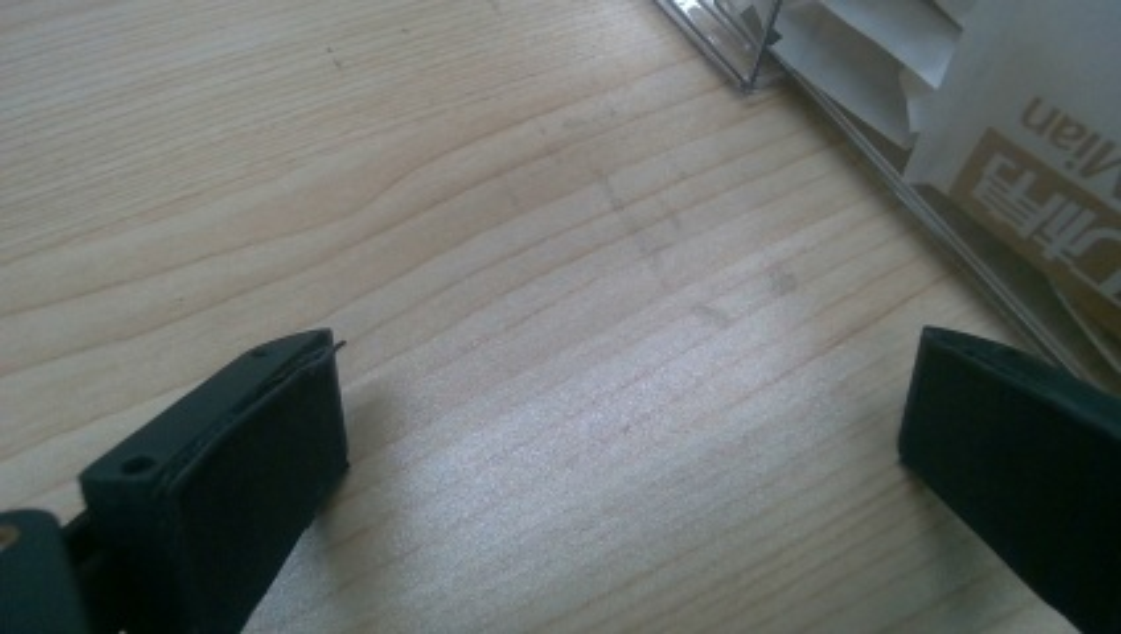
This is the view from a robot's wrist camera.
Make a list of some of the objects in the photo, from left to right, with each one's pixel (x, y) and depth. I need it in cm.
1. white paper packet: [847, 64]; 12.6 cm
2. white paper packet: [1021, 130]; 9.6 cm

